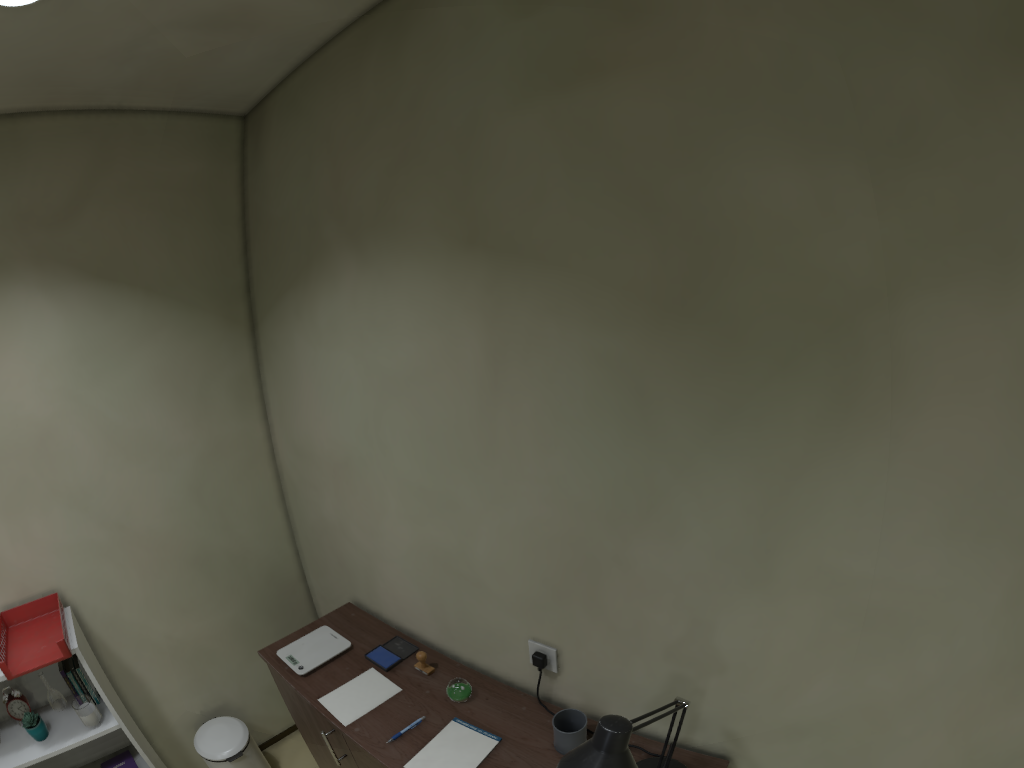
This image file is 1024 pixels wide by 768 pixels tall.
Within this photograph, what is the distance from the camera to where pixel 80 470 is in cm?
112.8

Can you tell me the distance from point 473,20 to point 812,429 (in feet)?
3.435

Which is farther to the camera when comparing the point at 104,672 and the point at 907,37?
the point at 104,672

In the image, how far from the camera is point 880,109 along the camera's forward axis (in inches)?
18.81

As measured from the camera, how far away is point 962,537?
19.76 inches

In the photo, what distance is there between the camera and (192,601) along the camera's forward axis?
143.6 cm

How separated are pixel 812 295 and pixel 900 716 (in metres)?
0.852

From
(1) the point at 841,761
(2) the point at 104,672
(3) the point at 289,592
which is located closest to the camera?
(1) the point at 841,761

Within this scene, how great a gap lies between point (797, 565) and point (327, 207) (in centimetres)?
142.5

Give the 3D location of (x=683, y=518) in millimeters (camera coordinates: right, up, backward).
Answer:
(309, -242, -809)

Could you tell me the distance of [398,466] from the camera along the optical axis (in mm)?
1266

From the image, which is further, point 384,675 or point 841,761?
point 384,675

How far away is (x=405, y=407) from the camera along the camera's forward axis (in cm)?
119.7

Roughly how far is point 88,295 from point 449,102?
1.314 meters

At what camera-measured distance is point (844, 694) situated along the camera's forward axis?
0.644m

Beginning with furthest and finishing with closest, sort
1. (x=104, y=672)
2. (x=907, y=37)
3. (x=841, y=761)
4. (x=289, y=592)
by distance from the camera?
(x=289, y=592) → (x=104, y=672) → (x=841, y=761) → (x=907, y=37)

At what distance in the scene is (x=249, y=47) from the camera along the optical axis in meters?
1.055

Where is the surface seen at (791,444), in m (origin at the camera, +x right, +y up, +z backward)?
(0.442, -0.096, -0.672)

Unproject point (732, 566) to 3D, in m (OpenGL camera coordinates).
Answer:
(0.397, -0.328, -0.764)

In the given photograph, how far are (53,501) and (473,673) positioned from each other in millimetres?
1476

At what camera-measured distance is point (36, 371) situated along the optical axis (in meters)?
1.000

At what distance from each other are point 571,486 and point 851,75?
0.892m
